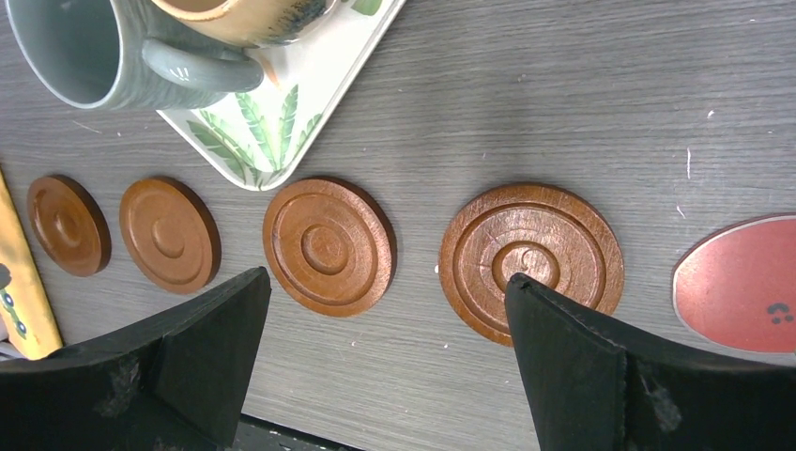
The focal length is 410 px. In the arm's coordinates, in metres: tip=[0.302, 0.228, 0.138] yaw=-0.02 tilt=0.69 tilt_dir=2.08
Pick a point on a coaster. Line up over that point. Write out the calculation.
Coaster: at (528, 229)
Where the gripper would land: (460, 208)
Offset right in the image ≈ 0.042 m
Offset up in the image ≈ -0.009 m
Image right, in the arm's axes = (cos(yaw), sin(yaw)) = (cos(-0.02), sin(-0.02)) = (1.000, -0.020)
Image up, in the arm's axes = (-sin(yaw), cos(yaw)) = (0.020, 1.000)
Move = offset right · image right + offset up · image up = 0.042 · (1.000, -0.020) + (-0.009) · (0.020, 1.000) = (0.042, -0.010) m
New position = tip + move = (0.302, 0.228) + (0.042, -0.010) = (0.344, 0.218) m
Distance to move = √(0.042² + (-0.010)²) = 0.043 m
Lined up already (within 0.02 m)? 0.043 ≥ 0.02, so no
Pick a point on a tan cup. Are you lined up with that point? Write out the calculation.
Tan cup: at (244, 23)
Where the gripper would land: (460, 208)
Offset right in the image ≈ -0.085 m
Offset up in the image ≈ 0.098 m
Image right, in the arm's axes = (cos(yaw), sin(yaw)) = (cos(-0.02), sin(-0.02)) = (1.000, -0.020)
Image up, in the arm's axes = (-sin(yaw), cos(yaw)) = (0.020, 1.000)
Move = offset right · image right + offset up · image up = -0.085 · (1.000, -0.020) + 0.098 · (0.020, 1.000) = (-0.083, 0.100) m
New position = tip + move = (0.302, 0.228) + (-0.083, 0.100) = (0.219, 0.328) m
Distance to move = √((-0.083)² + 0.100²) = 0.130 m
Lined up (within 0.02 m)? 0.130 ≥ 0.02, so no
